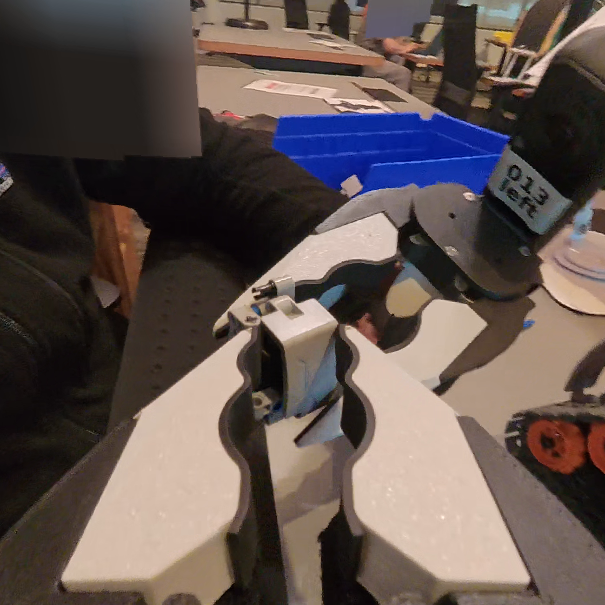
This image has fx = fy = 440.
- Is point (158, 541) nearer to the point the photo was taken from than point (552, 469)?
- Yes
- Looking at this photo, is point (550, 427) or point (88, 272) farther from where the picture was taken? Reply in plain English.
- The more distant is point (88, 272).
- What is the Euclidean distance between point (552, 469) and point (158, 541)? Measure in cm. Reply in plain English.
- I get 29 cm.
- Please tell me the depth of point (246, 587) as seen from the camera. Measure in cm. Reply in plain English.
- 18 cm or so.
- Please tell me the depth of point (411, 592) as seen from the camera. Measure in cm. Reply in plain English.
- Close to 6 cm.
- What's the z-distance of point (367, 164) from the camera? Measure in cm. Reply in plain English.
- The camera is 72 cm from point (367, 164).
